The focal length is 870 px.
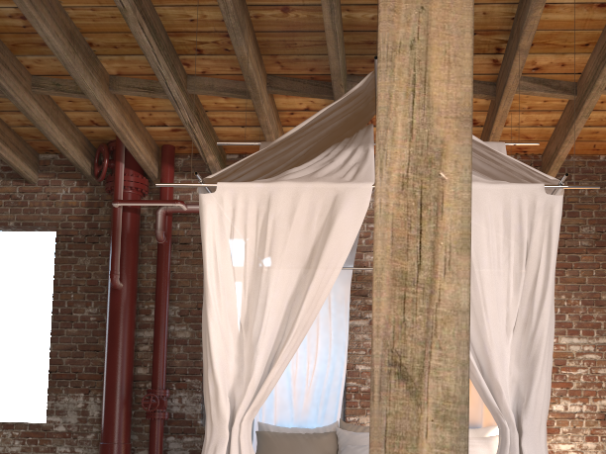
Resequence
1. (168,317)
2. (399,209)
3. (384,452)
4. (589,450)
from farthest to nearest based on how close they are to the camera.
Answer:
(168,317) → (589,450) → (399,209) → (384,452)

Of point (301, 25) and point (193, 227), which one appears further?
point (193, 227)

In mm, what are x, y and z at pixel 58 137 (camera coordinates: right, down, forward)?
(-1967, -700, 7301)

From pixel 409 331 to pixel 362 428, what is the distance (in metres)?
3.92

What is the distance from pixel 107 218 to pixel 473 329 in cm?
480

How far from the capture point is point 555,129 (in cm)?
735

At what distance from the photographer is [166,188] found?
7949mm

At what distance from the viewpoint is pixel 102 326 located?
7.97 metres

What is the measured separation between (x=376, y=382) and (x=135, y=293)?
18.2 ft

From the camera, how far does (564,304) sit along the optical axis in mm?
7620

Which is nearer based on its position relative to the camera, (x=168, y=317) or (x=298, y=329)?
(x=298, y=329)

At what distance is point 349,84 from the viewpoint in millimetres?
6569

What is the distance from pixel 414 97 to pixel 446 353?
0.77 metres

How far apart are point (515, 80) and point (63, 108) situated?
11.9 ft

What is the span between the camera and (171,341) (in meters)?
7.88

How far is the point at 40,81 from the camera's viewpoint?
6809 millimetres

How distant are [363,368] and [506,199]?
3.65 metres

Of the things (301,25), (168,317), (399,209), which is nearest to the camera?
(399,209)

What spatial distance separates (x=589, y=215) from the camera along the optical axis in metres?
7.79

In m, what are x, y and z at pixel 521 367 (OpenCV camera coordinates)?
(1.06, 0.68, 4.17)

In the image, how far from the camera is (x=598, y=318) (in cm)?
756

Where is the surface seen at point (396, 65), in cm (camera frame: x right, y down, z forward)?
(28, -48, 271)

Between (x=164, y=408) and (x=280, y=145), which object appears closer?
(x=280, y=145)
